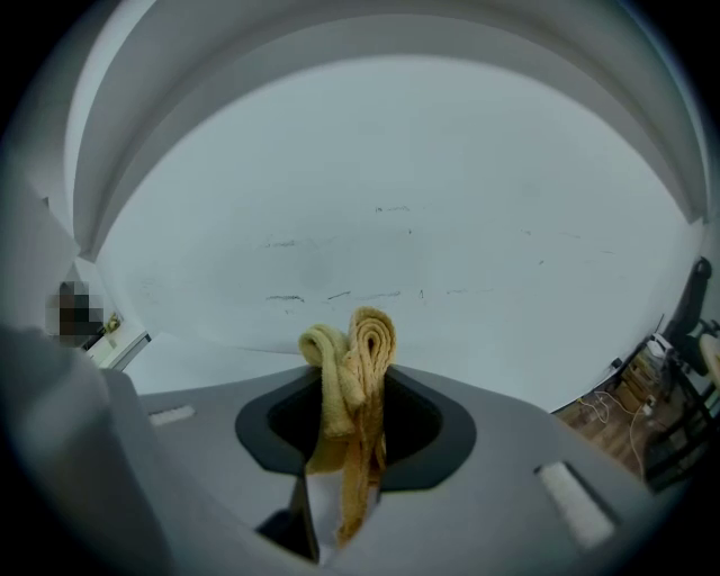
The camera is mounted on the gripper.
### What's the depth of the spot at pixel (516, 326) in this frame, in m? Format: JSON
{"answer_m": 0.261}

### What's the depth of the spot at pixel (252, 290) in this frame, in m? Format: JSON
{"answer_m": 0.294}

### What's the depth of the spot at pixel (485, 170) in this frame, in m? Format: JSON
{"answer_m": 0.168}

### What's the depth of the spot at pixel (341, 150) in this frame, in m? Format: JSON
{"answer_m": 0.183}

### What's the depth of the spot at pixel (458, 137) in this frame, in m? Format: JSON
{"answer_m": 0.157}

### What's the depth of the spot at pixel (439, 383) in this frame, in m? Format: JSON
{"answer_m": 0.077}

